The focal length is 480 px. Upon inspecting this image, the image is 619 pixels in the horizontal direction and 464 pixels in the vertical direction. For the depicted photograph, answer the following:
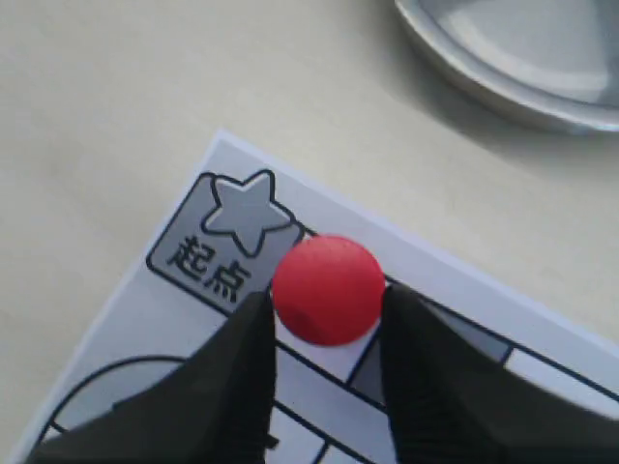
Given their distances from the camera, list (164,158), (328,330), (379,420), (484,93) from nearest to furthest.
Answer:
(328,330) < (484,93) < (379,420) < (164,158)

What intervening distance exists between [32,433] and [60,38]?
17.3 centimetres

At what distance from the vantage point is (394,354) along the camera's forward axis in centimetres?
9.5

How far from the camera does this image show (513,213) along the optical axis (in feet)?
0.62

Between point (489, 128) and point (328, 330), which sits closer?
point (328, 330)

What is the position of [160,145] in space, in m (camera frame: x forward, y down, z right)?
(0.209, -0.030, -0.065)

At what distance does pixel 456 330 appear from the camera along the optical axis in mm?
186

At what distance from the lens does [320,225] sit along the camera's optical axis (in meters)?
0.20

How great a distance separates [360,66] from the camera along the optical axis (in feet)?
0.68

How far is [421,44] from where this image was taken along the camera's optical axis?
0.578 feet

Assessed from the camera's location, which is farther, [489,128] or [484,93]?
[489,128]

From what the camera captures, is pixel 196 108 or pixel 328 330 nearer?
pixel 328 330

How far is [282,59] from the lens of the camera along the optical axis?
0.689ft

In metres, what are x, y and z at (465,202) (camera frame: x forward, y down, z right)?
(0.192, -0.004, 0.063)

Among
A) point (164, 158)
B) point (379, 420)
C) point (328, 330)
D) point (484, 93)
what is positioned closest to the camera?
point (328, 330)

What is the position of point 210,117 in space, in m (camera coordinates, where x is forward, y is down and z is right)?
(0.209, -0.042, -0.043)

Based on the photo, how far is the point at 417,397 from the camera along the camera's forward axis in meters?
0.08

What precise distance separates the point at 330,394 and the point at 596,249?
0.12m

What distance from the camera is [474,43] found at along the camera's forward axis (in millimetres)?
199

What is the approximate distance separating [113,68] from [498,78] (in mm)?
163

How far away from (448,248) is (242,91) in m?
0.11

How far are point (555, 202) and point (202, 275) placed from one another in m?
0.14

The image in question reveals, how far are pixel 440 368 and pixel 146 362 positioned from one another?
152 mm
